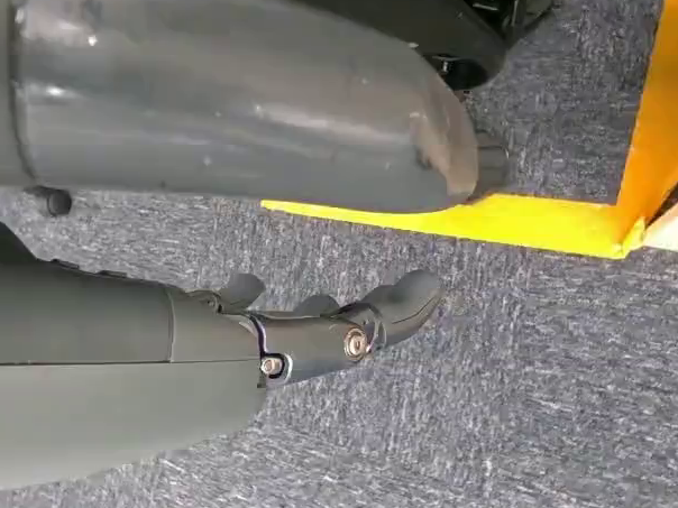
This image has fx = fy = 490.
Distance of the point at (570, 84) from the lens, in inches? 23.3 in
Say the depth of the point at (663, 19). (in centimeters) 56.0 cm
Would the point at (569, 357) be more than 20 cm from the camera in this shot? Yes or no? Yes
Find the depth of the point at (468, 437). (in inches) 23.7 in
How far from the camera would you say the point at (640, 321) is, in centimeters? 54.5 cm
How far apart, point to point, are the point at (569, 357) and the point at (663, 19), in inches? 15.5 in
